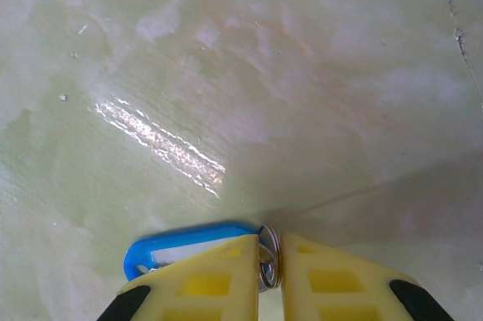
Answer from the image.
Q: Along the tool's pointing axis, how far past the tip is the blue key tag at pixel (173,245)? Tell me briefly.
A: 0.3 inches.
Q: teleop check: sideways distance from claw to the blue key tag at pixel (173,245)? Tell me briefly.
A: That's 1.2 inches to the left.
